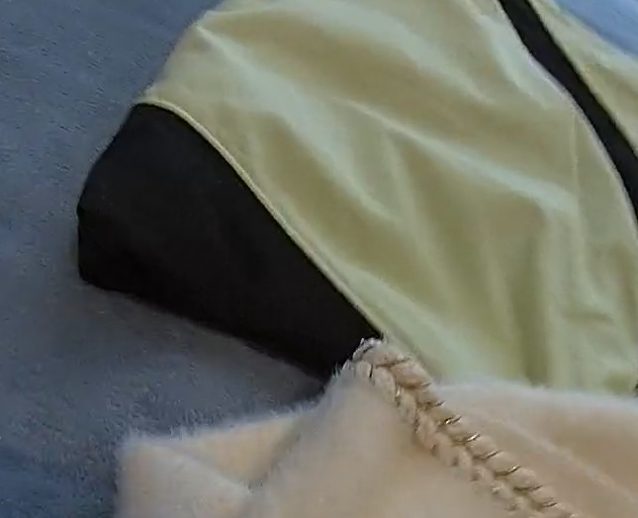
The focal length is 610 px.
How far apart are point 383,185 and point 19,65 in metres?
0.198

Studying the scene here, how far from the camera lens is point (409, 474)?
18.0cm

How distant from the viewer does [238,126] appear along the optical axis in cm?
23.3

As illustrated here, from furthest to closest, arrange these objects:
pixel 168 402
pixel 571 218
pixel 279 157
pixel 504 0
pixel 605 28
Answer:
1. pixel 605 28
2. pixel 504 0
3. pixel 571 218
4. pixel 279 157
5. pixel 168 402

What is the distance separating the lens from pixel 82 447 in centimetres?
19.0

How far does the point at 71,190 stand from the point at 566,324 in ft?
0.711

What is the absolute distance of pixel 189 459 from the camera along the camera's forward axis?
0.569 feet

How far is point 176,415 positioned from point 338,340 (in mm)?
65

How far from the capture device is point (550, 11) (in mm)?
367

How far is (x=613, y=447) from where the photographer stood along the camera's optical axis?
20.6cm

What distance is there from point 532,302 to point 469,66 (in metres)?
0.124

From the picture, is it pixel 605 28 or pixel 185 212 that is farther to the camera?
pixel 605 28

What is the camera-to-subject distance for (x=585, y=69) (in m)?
0.342

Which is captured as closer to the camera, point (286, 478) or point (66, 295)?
point (286, 478)

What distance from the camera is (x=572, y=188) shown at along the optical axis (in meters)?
0.274

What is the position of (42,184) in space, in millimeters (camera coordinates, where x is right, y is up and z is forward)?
(-119, 37, 244)

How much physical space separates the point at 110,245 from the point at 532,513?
174mm

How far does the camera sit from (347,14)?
28.4 cm

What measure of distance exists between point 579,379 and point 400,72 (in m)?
0.158

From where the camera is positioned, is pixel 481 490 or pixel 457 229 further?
pixel 457 229

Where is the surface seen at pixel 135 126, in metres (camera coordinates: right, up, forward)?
(-0.071, 0.054, 0.227)

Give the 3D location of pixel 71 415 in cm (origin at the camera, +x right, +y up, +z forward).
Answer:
(-8.7, -5.0, 19.6)

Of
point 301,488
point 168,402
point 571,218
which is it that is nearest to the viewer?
point 301,488
